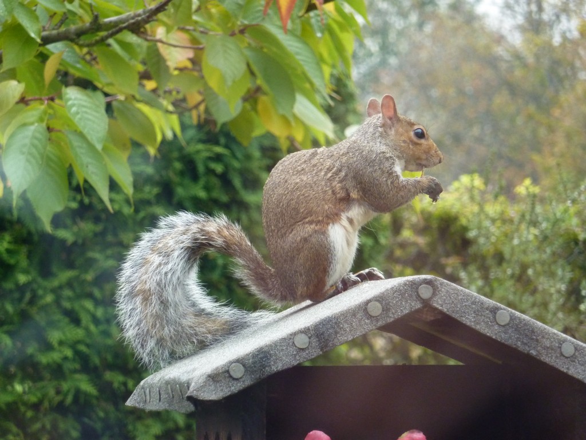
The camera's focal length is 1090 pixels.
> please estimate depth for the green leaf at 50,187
80.8 cm.
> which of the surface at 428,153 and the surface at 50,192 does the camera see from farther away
The surface at 428,153.
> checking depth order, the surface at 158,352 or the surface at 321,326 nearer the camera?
The surface at 321,326.
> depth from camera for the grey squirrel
90.4 cm.
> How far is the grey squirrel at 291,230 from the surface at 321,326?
21.6 cm.
